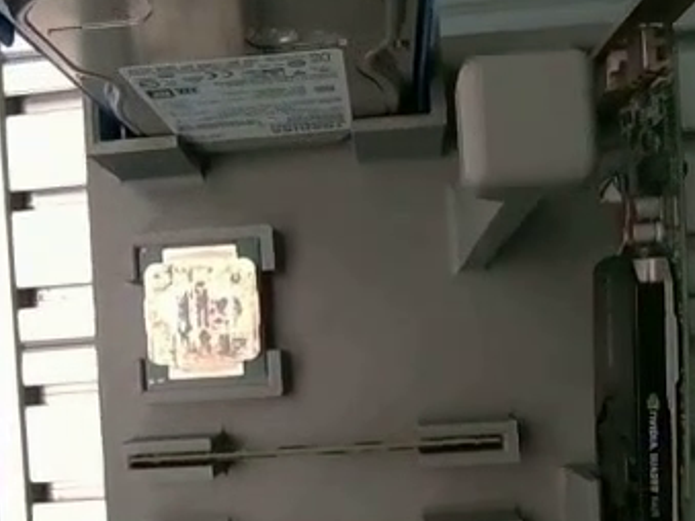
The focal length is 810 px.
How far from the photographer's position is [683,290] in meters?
0.233

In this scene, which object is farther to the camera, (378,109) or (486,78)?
(378,109)

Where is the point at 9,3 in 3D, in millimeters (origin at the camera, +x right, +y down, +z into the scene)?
(-78, -59, 192)

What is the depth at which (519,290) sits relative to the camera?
30.9 centimetres

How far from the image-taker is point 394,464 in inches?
11.92

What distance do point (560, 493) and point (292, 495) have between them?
10.2 cm

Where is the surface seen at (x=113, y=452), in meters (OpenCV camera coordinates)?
(-0.092, 0.076, 0.311)

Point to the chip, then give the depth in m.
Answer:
(199,314), 0.302 m

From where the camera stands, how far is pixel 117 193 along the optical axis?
1.066 ft

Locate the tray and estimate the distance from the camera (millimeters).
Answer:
[365, 331], 310 millimeters

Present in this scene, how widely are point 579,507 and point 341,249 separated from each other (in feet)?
0.427

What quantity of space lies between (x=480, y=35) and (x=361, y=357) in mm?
133

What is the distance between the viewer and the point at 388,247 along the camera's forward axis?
0.314 meters

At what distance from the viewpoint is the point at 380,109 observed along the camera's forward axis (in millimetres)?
280

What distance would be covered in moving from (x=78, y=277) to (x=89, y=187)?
0.036 metres

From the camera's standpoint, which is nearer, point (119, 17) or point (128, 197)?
point (119, 17)

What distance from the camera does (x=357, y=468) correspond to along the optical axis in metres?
0.303

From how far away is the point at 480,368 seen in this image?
30.6 cm

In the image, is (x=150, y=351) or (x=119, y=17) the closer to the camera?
(x=119, y=17)
